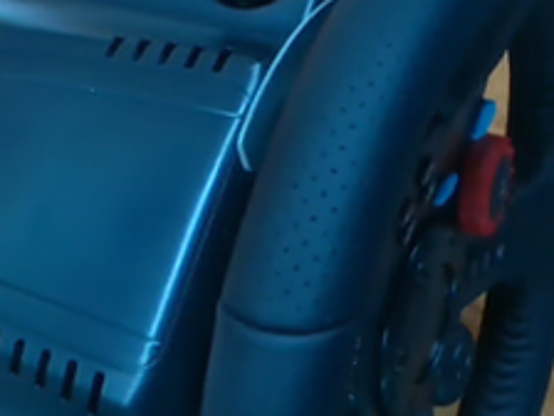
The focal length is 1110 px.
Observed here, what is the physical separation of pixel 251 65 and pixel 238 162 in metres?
0.03

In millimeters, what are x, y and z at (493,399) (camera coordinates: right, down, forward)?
(91, 81, 467)

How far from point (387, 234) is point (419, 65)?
0.131ft

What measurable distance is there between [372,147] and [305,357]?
49 millimetres

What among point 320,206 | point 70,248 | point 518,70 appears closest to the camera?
point 320,206

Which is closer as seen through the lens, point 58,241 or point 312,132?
point 312,132

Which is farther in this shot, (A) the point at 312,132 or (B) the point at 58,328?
(B) the point at 58,328

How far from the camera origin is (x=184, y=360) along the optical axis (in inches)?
13.75

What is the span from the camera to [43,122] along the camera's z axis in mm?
375

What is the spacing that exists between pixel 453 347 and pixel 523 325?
7.4 cm

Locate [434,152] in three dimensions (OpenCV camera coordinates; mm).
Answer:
(45, -16, 322)

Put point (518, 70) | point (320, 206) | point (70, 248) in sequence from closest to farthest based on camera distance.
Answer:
point (320, 206), point (70, 248), point (518, 70)

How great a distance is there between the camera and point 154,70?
0.37 m

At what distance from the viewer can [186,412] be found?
354 mm

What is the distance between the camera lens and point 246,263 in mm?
246

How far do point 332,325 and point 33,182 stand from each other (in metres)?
0.16

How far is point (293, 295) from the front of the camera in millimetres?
242

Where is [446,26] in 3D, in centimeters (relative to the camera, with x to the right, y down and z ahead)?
(4.0, -4.3, 26.8)

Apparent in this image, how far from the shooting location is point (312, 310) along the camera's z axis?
0.24 m

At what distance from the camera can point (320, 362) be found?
245mm

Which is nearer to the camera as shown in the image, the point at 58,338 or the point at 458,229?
the point at 58,338

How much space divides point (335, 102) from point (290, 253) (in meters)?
0.04

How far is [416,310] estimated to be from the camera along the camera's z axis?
0.35 meters
